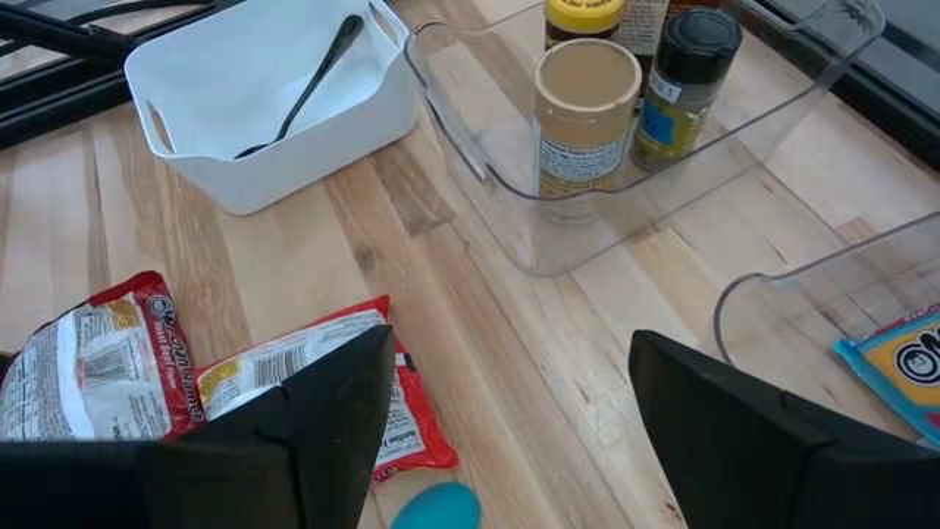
From the camera's view, the hand is located, with respect to the dark-capped spice bottle, on the left.
For the tan-lidded jar to line up with the gripper, a person would need to move it in this view to the left.
